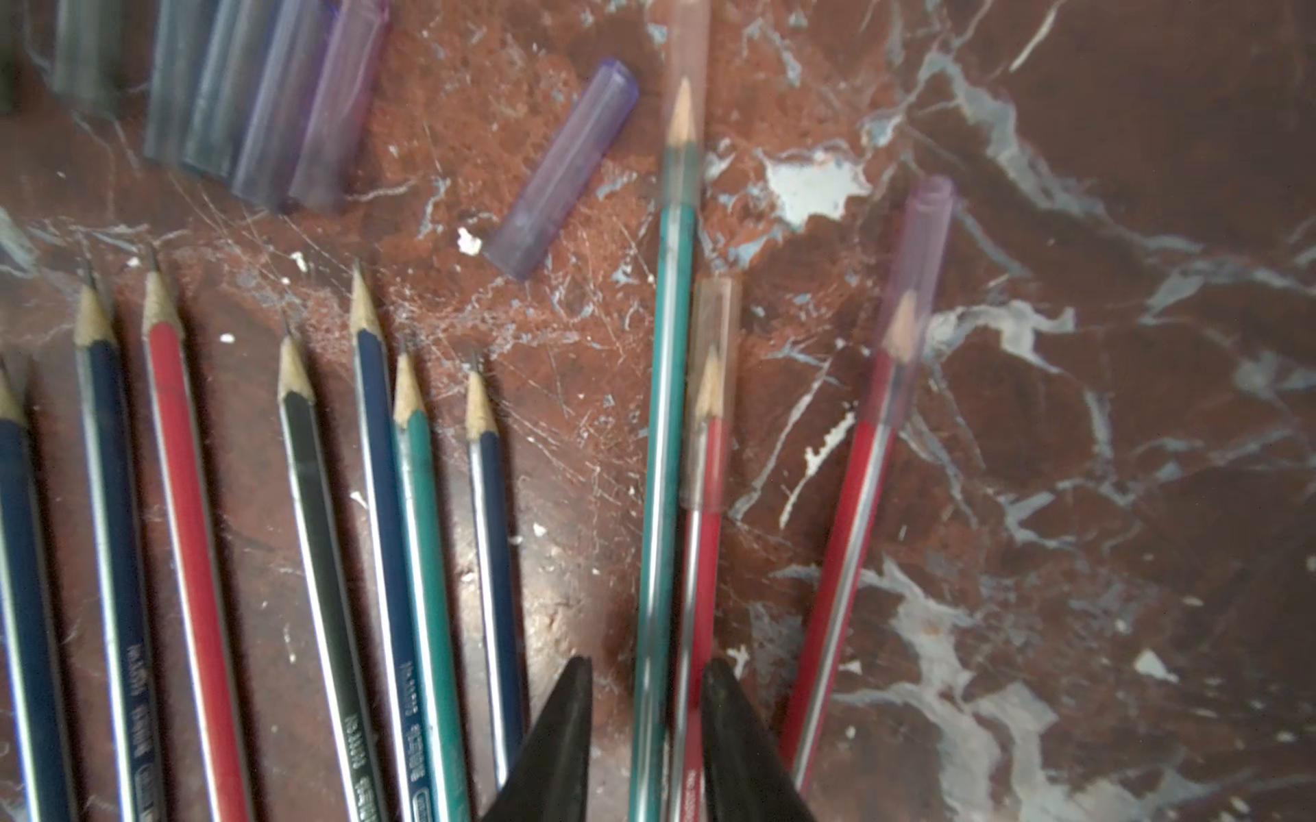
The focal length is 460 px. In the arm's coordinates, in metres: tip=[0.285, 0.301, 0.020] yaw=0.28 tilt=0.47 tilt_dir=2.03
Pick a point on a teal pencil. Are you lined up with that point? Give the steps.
Teal pencil: pixel (441, 709)
Spot straight below the gripper: (650, 660)
Gap right in the image ≈ -0.049 m
Gap up in the image ≈ -0.013 m
Image right, in the arm's axes = (cos(yaw), sin(yaw)) = (cos(0.28), sin(0.28)) = (0.961, 0.276)
Image up, in the arm's axes = (-sin(yaw), cos(yaw)) = (-0.276, 0.961)
Move = gap right * image right + gap up * image up = -0.049 * (0.961, 0.276) + (-0.013) * (-0.276, 0.961) = (-0.044, -0.026) m
New position = tip + move = (0.285, 0.301) + (-0.044, -0.026) = (0.241, 0.275) m
Length of the move = sqrt((-0.044)^2 + (-0.026)^2) = 0.051 m
Lined up (within 0.02 m)? 0.051 >= 0.02, so no
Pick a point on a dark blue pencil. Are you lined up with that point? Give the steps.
Dark blue pencil: pixel (112, 481)
Spot straight below the gripper: (650, 660)
Gap right in the image ≈ -0.132 m
Gap up in the image ≈ 0.034 m
Image right, in the arm's axes = (cos(yaw), sin(yaw)) = (cos(0.28), sin(0.28)) = (0.961, 0.276)
Image up, in the arm's axes = (-sin(yaw), cos(yaw)) = (-0.276, 0.961)
Move = gap right * image right + gap up * image up = -0.132 * (0.961, 0.276) + 0.034 * (-0.276, 0.961) = (-0.136, -0.004) m
New position = tip + move = (0.285, 0.301) + (-0.136, -0.004) = (0.149, 0.297) m
Length of the move = sqrt((-0.136)^2 + (-0.004)^2) = 0.136 m
Lined up (within 0.02 m)? 0.136 >= 0.02, so no
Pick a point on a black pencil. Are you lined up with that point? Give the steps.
Black pencil: pixel (340, 666)
Spot straight below the gripper: (650, 660)
Gap right in the image ≈ -0.072 m
Gap up in the image ≈ -0.004 m
Image right, in the arm's axes = (cos(yaw), sin(yaw)) = (cos(0.28), sin(0.28)) = (0.961, 0.276)
Image up, in the arm's axes = (-sin(yaw), cos(yaw)) = (-0.276, 0.961)
Move = gap right * image right + gap up * image up = -0.072 * (0.961, 0.276) + (-0.004) * (-0.276, 0.961) = (-0.068, -0.024) m
New position = tip + move = (0.285, 0.301) + (-0.068, -0.024) = (0.217, 0.277) m
Length of the move = sqrt((-0.068)^2 + (-0.024)^2) = 0.072 m
Lined up (within 0.02 m)? 0.072 >= 0.02, so no
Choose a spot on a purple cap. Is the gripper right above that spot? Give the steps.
Purple cap: pixel (518, 246)
Spot straight below the gripper: (650, 660)
Gap right in the image ≈ -0.031 m
Gap up in the image ≈ 0.085 m
Image right, in the arm's axes = (cos(yaw), sin(yaw)) = (cos(0.28), sin(0.28)) = (0.961, 0.276)
Image up, in the arm's axes = (-sin(yaw), cos(yaw)) = (-0.276, 0.961)
Move = gap right * image right + gap up * image up = -0.031 * (0.961, 0.276) + 0.085 * (-0.276, 0.961) = (-0.053, 0.073) m
New position = tip + move = (0.285, 0.301) + (-0.053, 0.073) = (0.232, 0.374) m
Length of the move = sqrt((-0.053)^2 + 0.073^2) = 0.090 m
Lined up (within 0.02 m)? 0.090 >= 0.02, so no
